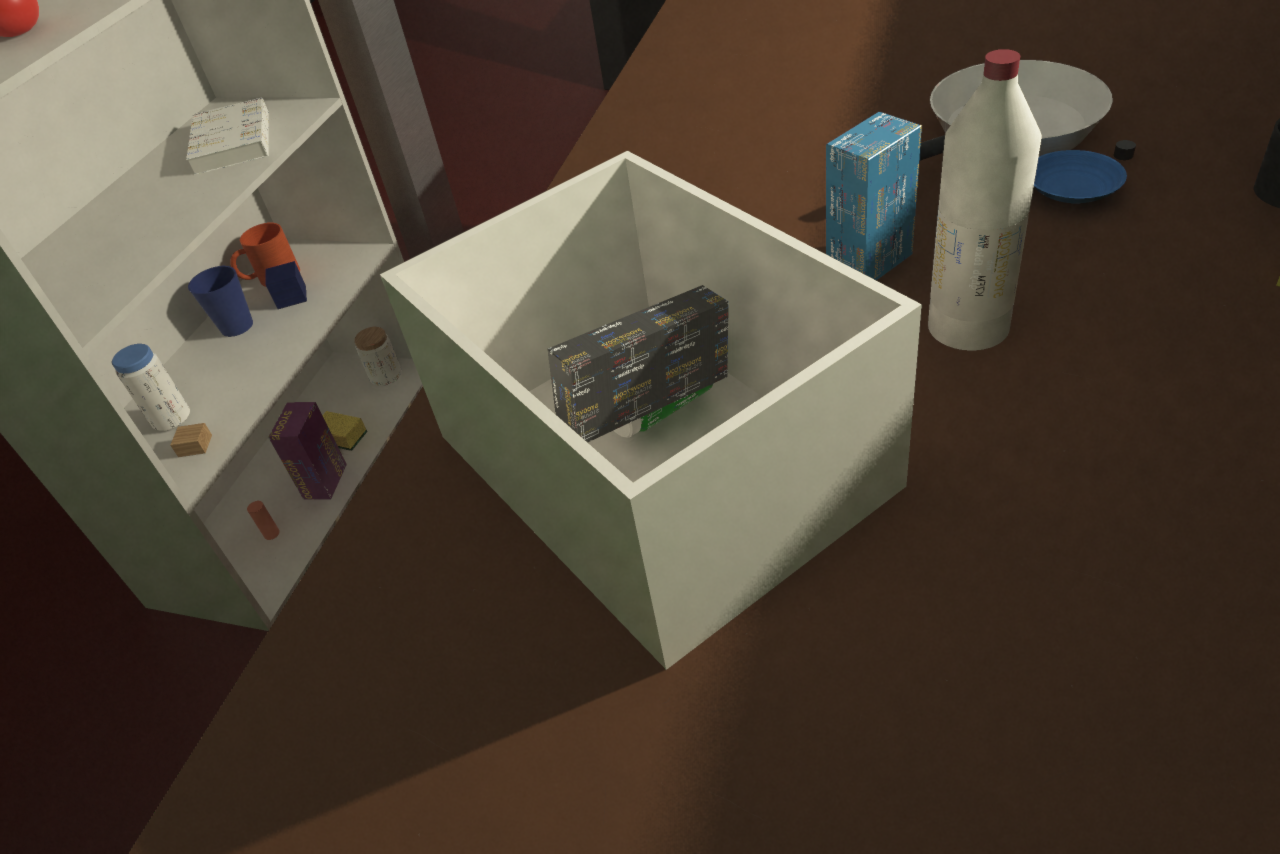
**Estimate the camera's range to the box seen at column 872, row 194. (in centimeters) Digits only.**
108

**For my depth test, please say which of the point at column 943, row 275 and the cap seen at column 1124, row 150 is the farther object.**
cap seen at column 1124, row 150

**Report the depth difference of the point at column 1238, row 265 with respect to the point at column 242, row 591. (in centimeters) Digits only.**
-54

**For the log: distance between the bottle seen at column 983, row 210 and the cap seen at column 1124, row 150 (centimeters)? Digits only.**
48

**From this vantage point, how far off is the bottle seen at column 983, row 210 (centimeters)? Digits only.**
94

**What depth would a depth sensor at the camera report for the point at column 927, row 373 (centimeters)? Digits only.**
105

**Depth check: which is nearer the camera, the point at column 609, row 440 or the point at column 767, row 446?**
point at column 767, row 446

